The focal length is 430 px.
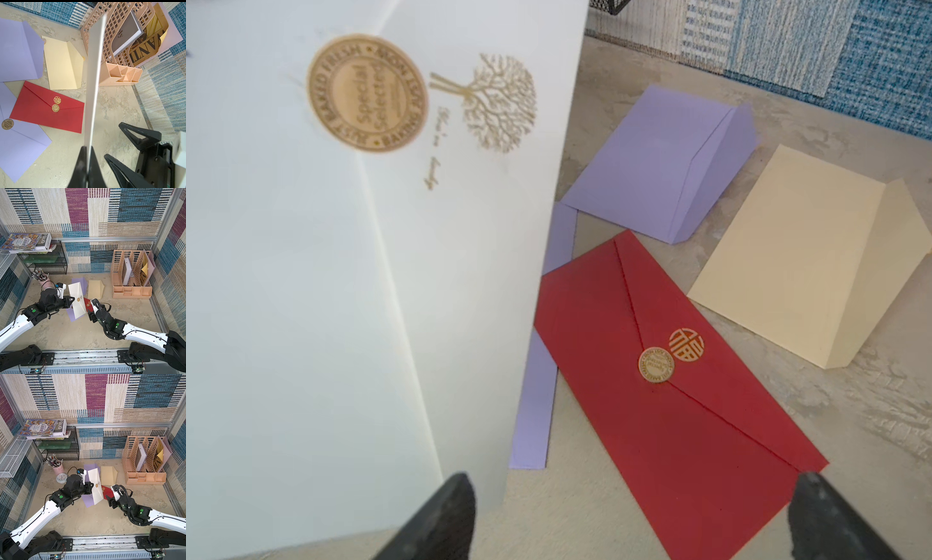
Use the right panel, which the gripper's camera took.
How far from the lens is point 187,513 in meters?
0.118

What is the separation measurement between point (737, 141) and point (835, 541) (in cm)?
40.7

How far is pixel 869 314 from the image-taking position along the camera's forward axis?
0.295m

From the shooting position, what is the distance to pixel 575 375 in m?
0.306

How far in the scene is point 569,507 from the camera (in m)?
0.260

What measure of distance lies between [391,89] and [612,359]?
23.1 cm

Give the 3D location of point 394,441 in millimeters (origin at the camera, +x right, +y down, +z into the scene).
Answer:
(-44, 41, 131)

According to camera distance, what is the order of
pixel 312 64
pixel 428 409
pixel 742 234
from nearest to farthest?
1. pixel 312 64
2. pixel 428 409
3. pixel 742 234

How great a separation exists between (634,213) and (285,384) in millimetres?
314

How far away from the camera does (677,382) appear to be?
0.959 ft

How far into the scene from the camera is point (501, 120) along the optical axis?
0.130 m

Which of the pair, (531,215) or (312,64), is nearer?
(312,64)

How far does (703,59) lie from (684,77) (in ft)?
0.193

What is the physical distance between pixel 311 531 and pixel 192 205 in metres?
0.080

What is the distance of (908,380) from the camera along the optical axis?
27.1 centimetres

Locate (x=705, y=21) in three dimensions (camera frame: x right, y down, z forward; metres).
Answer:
(0.191, -0.312, 0.522)

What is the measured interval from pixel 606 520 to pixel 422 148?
8.53 inches

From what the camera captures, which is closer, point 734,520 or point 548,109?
point 548,109

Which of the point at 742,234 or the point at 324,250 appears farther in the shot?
the point at 742,234

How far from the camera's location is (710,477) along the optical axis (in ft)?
0.840

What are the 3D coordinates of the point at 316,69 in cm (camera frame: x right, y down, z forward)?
(-5.5, -4.7, 11.1)

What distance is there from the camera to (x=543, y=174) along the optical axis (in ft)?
0.448

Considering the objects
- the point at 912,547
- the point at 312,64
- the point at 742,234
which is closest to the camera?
the point at 312,64
